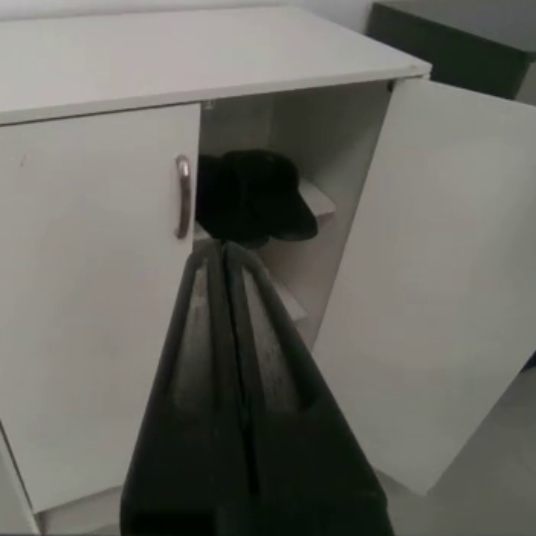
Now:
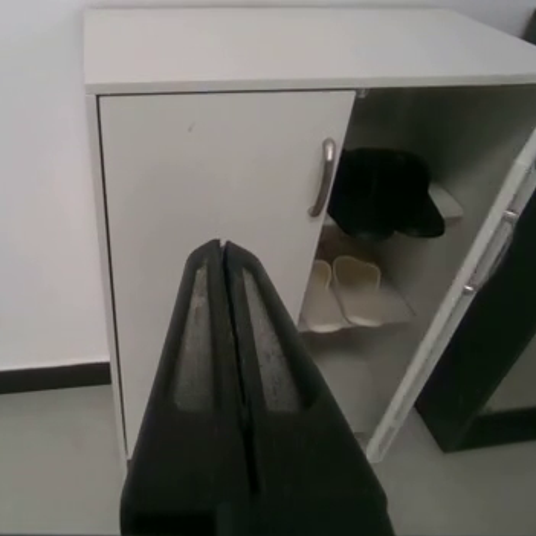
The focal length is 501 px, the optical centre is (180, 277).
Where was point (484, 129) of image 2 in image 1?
[342, 124]
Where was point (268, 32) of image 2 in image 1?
[106, 44]
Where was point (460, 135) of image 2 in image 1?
[321, 131]
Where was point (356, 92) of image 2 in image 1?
[202, 104]
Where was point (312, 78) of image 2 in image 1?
[150, 95]
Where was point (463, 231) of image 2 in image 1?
[337, 225]
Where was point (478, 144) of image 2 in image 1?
[338, 139]
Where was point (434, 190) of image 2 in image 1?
[304, 188]
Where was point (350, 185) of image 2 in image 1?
[222, 193]
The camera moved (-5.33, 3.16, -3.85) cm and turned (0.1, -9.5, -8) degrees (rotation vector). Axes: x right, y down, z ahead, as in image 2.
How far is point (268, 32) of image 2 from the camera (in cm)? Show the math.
Same point in image 1: (106, 44)
Lens distortion: small
Corrected for the turn = (106, 44) rotated by (-0.1, 9.5, 8) degrees = (222, 44)
Disparity in x = 222 − 268 = -46 px
Pixels from centre = 222 − 180 = 42 px
Depth = (focal length × move right − pixels from centre × move ahead) ÷ disparity = (501 × (-5.33) − 42 × (-3.85)) ÷ (-46) = (-2670.33 − (-161.7)) ÷ (-46) = -2508.63 ÷ (-46) = 54.5 cm
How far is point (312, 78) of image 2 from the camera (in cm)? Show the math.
Same point in image 1: (150, 95)
Lens distortion: small
Corrected for the turn = (150, 95) rotated by (-0.1, 9.5, 8) degrees = (259, 98)
Disparity in x = 259 − 312 = -53 px
Pixels from centre = 259 − 180 = 79 px
Depth = (focal length × move right − pixels from centre × move ahead) ÷ disparity = (501 × (-5.33) − 79 × (-3.85)) ÷ (-53) = (-2670.33 − (-304.15)) ÷ (-53) = -2366.18 ÷ (-53) = 44.6 cm
